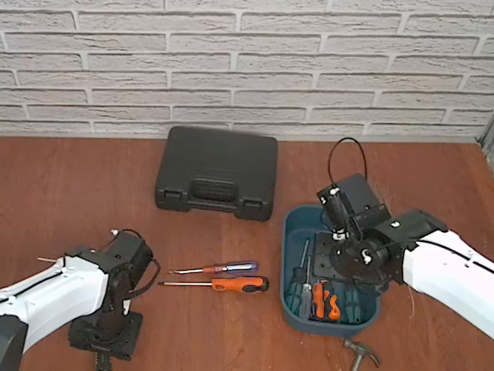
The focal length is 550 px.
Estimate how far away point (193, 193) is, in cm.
107.3
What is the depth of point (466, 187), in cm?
115.5
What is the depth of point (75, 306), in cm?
61.6
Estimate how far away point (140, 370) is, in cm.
90.0
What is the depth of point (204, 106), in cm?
120.8
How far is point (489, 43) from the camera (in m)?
1.08
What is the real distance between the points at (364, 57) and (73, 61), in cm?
58.9
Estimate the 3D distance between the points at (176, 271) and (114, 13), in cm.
49.7
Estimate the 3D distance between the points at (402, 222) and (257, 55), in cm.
58.1
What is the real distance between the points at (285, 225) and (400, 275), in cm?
39.7
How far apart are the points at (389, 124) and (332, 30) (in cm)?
30.3
